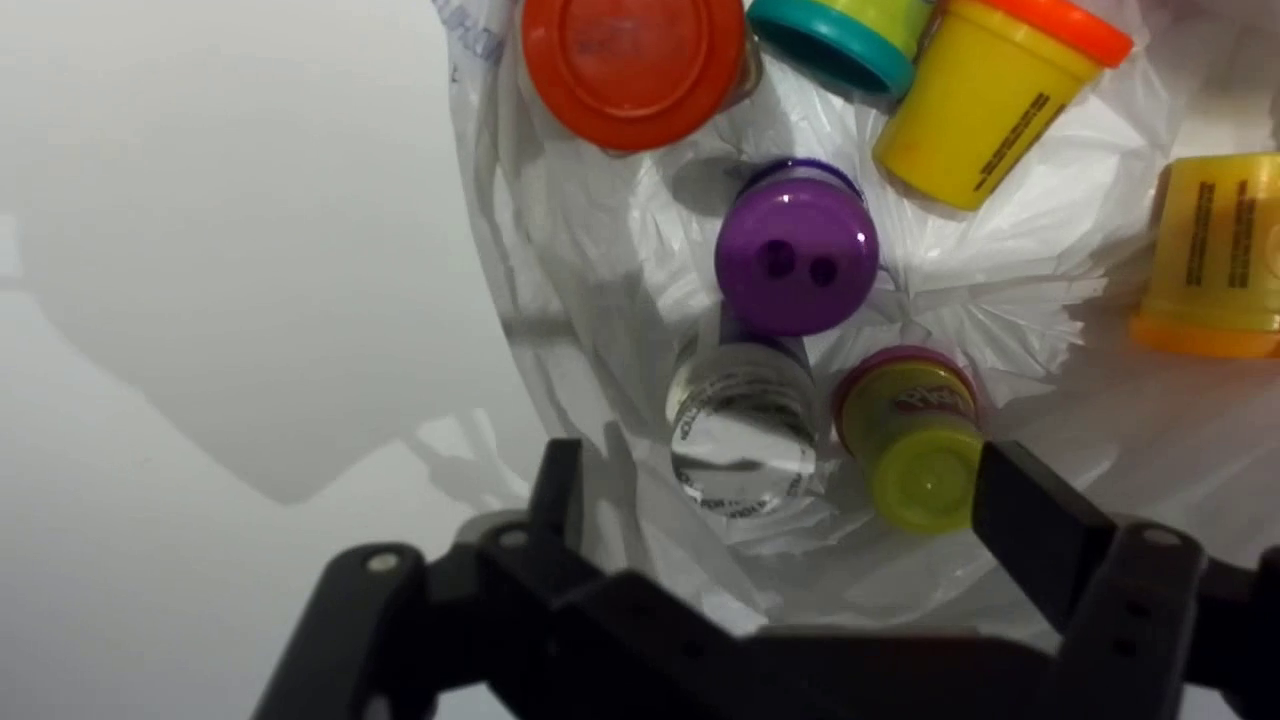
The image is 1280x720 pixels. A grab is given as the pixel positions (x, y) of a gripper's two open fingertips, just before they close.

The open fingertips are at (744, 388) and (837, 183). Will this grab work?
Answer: No

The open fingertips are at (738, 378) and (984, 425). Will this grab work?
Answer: No

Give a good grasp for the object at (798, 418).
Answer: [[625, 320], [889, 404]]

